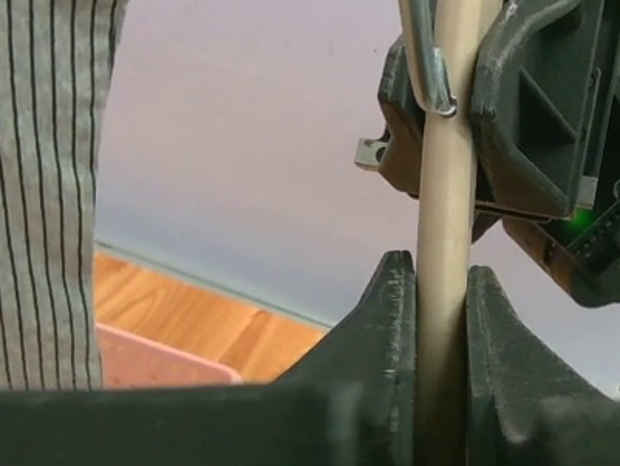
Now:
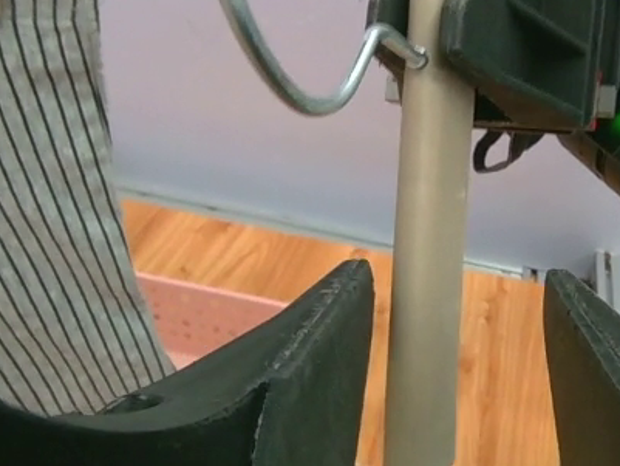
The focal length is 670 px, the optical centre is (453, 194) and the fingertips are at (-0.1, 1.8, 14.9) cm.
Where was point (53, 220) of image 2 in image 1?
[28, 158]
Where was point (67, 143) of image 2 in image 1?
[68, 76]
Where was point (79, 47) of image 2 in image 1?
out of view
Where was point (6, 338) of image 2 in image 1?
out of view
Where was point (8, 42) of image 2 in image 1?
out of view
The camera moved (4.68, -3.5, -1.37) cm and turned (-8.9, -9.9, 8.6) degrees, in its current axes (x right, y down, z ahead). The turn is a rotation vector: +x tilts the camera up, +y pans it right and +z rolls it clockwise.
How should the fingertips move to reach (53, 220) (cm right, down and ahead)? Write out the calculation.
Match in image 1: (28, 158)
Lens distortion: small
With the camera's turn undone = (28, 158) rotated by (8.9, 9.9, -8.6) degrees = (163, 111)
Disparity in x = 163 - 53 = 110 px
Pixels from centre = 163 - 453 = -290 px
Depth = (focal length * move right - pixels from centre * move ahead) / disparity = (670 * 4.68 - (-290) * (-1.37)) / 110 = (3135.6 - 397.3) / 110 = 2738.3 / 110 = 24.9 cm
Right of the camera ≈ -15.1 cm
Down from the camera ≈ 1.0 cm
Offset = (right, down, depth) - fingertips = (-15.1, 1.0, 24.9) - (-0.1, 1.8, 14.9) = (-15.0, -0.8, 10.0) cm
If I closed now, would that point be between the fingertips? no
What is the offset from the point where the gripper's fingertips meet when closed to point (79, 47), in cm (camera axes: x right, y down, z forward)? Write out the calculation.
Match in image 1: out of view, so can't triangulate
Depth by eye ≈ 22.6 cm
Right of the camera ≈ -12.8 cm
Down from the camera ≈ -5.0 cm
Offset = (right, down, depth) - fingertips = (-12.8, -5.0, 22.6) - (-0.1, 1.8, 14.9) = (-12.7, -6.8, 7.7) cm
If I closed now, would that point be between the fingertips? no
